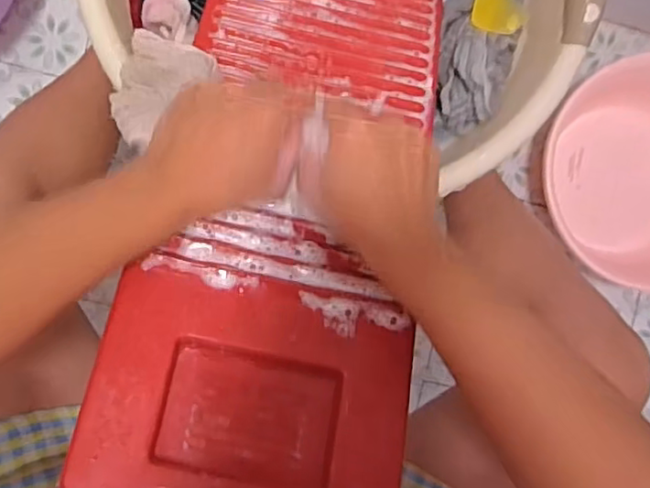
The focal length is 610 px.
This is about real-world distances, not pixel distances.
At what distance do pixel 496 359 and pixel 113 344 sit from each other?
0.230 m

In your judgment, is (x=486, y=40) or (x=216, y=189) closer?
(x=216, y=189)

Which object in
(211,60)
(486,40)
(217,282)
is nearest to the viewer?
(217,282)

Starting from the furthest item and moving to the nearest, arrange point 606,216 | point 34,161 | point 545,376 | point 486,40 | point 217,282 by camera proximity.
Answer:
1. point 606,216
2. point 34,161
3. point 486,40
4. point 217,282
5. point 545,376

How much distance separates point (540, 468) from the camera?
1.132ft

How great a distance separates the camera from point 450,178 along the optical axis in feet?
1.633

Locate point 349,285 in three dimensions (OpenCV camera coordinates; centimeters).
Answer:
(1.6, 2.8, 40.7)

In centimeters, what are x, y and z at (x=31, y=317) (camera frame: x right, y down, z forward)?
(-15.8, 4.0, 31.5)

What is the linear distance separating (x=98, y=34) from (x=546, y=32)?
0.370 m

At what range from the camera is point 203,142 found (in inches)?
14.33

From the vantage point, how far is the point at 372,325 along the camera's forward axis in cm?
40.0

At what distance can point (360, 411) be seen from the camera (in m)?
0.379

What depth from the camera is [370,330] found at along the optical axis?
399 millimetres

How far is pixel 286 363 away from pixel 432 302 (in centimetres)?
10.0

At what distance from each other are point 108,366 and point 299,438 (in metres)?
0.126

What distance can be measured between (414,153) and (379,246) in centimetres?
6.3

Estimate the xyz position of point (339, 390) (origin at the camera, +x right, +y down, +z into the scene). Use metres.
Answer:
(0.008, 0.093, 0.384)

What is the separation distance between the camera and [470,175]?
0.495 metres

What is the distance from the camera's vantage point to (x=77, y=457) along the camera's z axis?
334mm

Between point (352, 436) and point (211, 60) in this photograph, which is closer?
point (352, 436)

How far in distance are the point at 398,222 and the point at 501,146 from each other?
166 mm

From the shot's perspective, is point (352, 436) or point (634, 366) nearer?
point (352, 436)

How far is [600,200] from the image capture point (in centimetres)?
97.6
